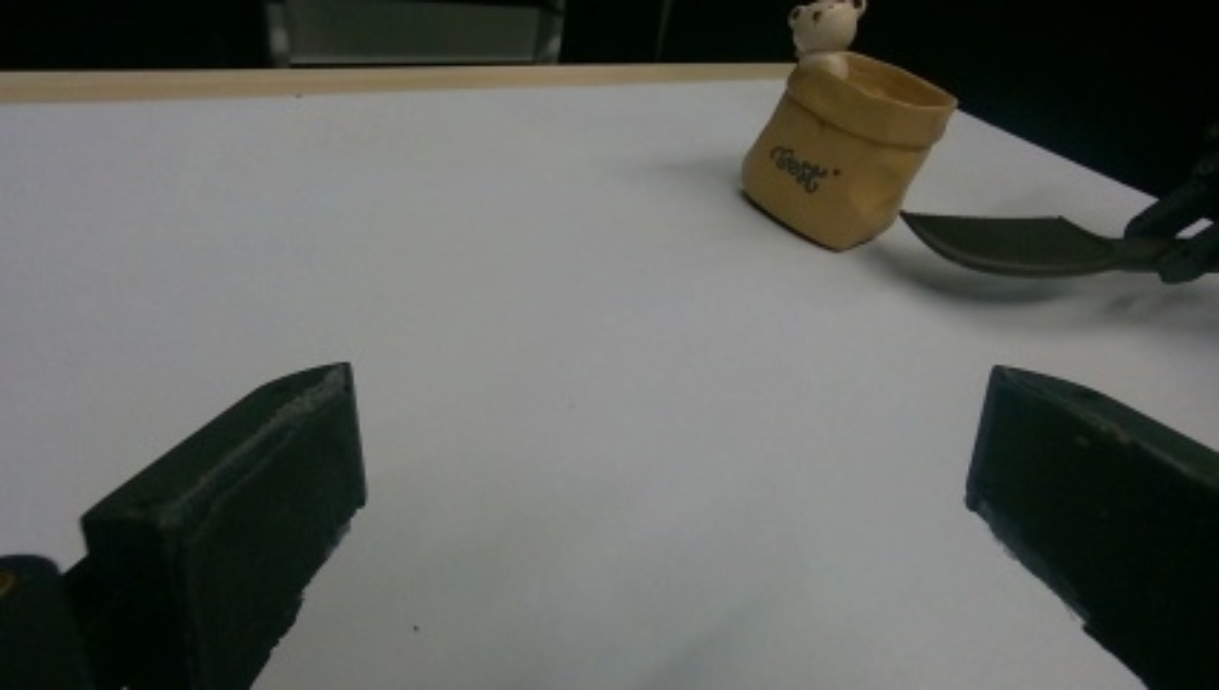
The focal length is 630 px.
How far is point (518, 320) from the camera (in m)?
0.228
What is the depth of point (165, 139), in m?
0.270
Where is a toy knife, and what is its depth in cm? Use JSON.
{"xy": [1013, 242], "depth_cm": 30.6}
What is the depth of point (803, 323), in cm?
26.5
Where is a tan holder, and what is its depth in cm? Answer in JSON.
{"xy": [846, 165], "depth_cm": 29.2}
